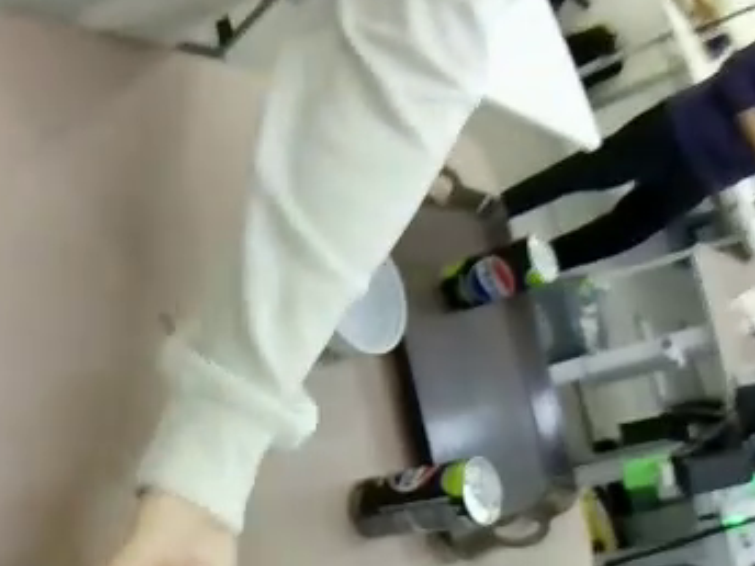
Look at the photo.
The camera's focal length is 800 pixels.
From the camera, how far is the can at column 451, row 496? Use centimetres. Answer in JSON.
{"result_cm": 68}
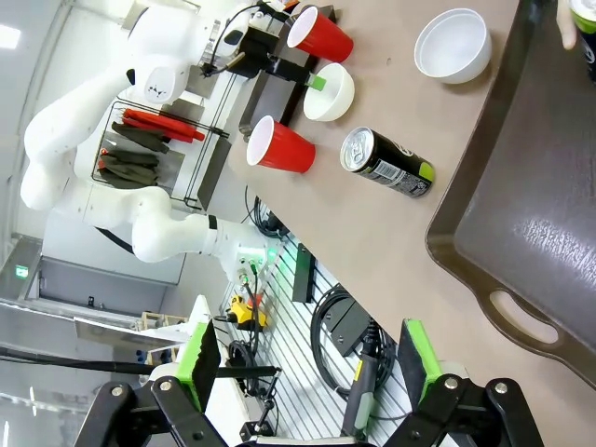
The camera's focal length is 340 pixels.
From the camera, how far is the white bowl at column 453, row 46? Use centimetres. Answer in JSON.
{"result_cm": 39}
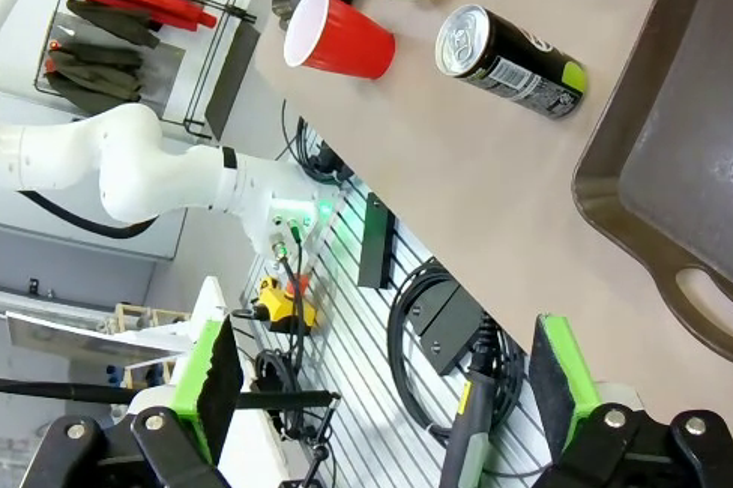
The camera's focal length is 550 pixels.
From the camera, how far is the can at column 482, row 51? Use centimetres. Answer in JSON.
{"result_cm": 34}
